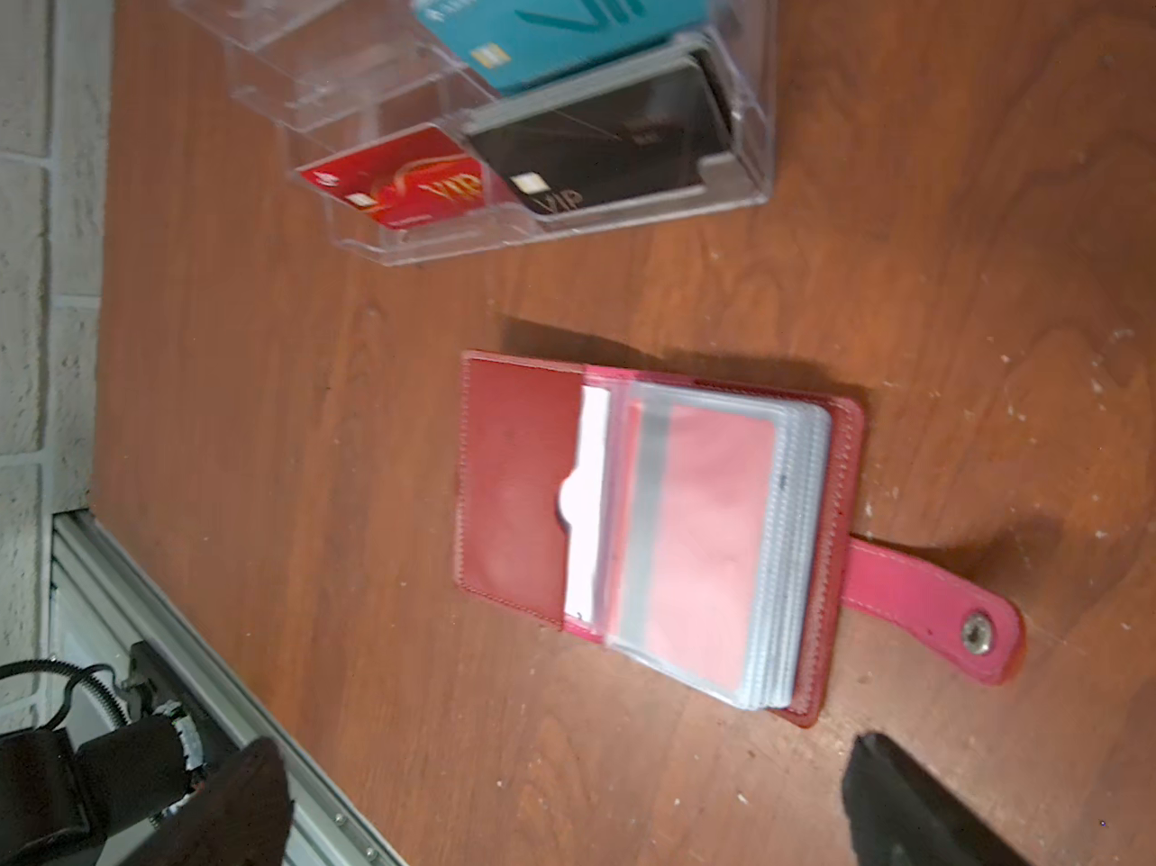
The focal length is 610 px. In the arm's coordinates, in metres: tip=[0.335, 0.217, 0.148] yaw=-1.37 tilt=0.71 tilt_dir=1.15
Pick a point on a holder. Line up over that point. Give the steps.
Holder: pixel (522, 498)
Spot straight below the gripper: (775, 568)
Offset right in the picture ≈ -0.104 m
Offset up in the picture ≈ 0.010 m
Picture right, in the arm's axes = (cos(yaw), sin(yaw)) = (cos(-1.37), sin(-1.37)) = (0.199, -0.980)
Picture up, in the arm's axes = (-sin(yaw), cos(yaw)) = (0.980, 0.199)
Move = offset right × picture right + offset up × picture up = -0.104 × (0.199, -0.980) + 0.010 × (0.980, 0.199) = (-0.011, 0.104) m
Target = tip + move = (0.335, 0.217) + (-0.011, 0.104) = (0.324, 0.321) m
Distance to move = √((-0.011)² + 0.104²) = 0.105 m
Lined up before the move (within 0.02 m)? 0.105 ≥ 0.02, so no
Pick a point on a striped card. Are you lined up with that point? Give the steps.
Striped card: pixel (702, 534)
Spot straight below the gripper: (775, 568)
Offset right in the picture ≈ -0.024 m
Offset up in the picture ≈ 0.007 m
Picture right, in the arm's axes = (cos(yaw), sin(yaw)) = (cos(-1.37), sin(-1.37)) = (0.199, -0.980)
Picture up, in the arm's axes = (-sin(yaw), cos(yaw)) = (0.980, 0.199)
Move = offset right × picture right + offset up × picture up = -0.024 × (0.199, -0.980) + 0.007 × (0.980, 0.199) = (0.002, 0.025) m
Target = tip + move = (0.335, 0.217) + (0.002, 0.025) = (0.337, 0.242) m
Distance to move = √(0.002² + 0.025²) = 0.025 m
Lined up (within 0.02 m)? 0.025 ≥ 0.02, so no
